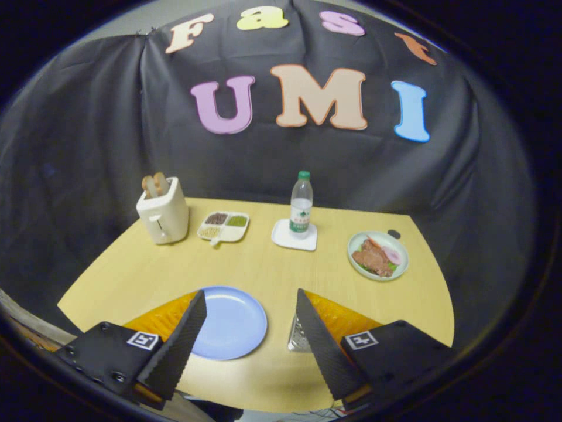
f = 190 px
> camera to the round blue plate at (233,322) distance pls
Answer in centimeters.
Depth: 34.8 cm.
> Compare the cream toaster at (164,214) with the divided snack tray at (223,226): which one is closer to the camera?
The cream toaster is closer to the camera.
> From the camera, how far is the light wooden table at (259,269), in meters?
I'd estimate 0.488 m.
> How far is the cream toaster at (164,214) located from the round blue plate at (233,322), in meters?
They're about 0.388 m apart.
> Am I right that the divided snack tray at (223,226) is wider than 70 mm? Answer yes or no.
yes
